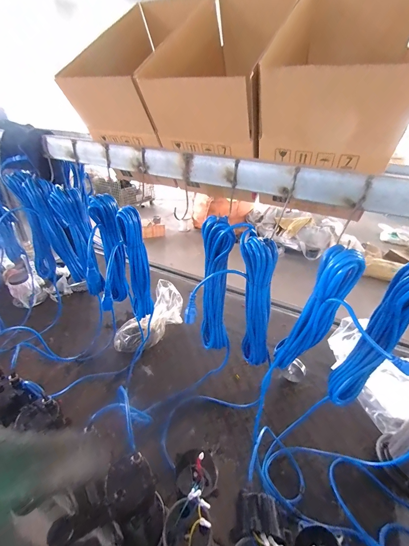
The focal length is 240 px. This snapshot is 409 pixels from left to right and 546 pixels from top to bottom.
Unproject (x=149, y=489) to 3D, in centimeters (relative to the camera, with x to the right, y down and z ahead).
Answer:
(-14.7, 57.7, 65.2)

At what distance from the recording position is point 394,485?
64.5cm

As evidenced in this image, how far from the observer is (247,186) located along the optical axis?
0.47 m

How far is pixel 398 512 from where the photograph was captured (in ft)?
2.06

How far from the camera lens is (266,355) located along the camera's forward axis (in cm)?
60.7

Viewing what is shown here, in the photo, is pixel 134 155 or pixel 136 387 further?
pixel 136 387

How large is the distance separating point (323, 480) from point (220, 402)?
353 mm

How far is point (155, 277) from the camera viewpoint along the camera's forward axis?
5.313 feet

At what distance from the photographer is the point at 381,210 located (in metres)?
0.39

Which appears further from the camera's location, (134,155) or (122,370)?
(122,370)

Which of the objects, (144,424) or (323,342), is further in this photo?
(323,342)

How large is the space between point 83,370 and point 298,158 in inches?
40.34

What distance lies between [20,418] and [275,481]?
673 mm

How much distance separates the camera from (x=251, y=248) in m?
0.45

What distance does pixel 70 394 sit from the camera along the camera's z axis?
2.768ft

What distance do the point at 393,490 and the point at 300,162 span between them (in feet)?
2.82

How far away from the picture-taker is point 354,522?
0.61 meters

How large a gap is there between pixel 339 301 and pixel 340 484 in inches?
24.84

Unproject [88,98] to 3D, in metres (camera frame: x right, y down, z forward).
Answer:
(-0.275, -0.414, 0.580)

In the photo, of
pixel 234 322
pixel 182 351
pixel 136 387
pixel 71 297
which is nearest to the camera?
pixel 136 387

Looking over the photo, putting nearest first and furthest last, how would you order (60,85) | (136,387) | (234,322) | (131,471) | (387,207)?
(387,207) → (60,85) → (131,471) → (136,387) → (234,322)

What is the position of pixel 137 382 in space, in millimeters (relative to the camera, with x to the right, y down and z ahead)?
(-248, 405, 905)

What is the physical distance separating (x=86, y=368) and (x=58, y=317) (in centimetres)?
55.2
